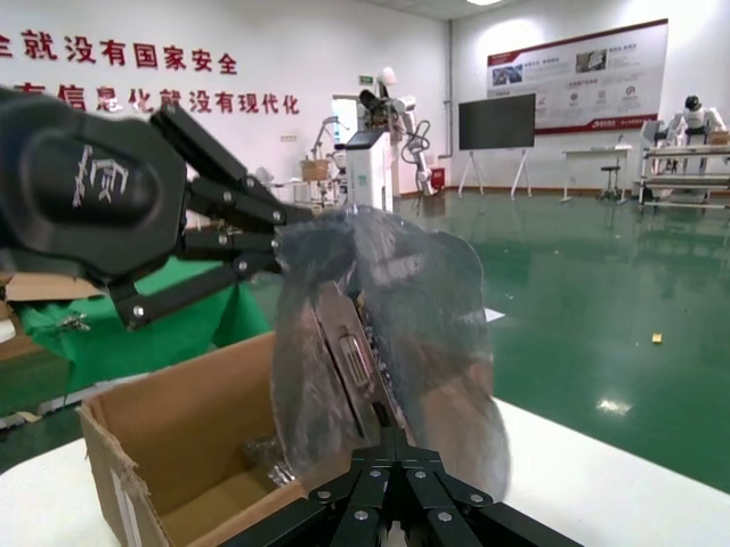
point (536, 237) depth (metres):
4.62
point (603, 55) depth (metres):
5.75
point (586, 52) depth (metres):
5.85
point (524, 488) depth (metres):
0.48
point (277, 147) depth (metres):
5.90
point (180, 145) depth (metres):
0.23
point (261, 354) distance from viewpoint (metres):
0.54
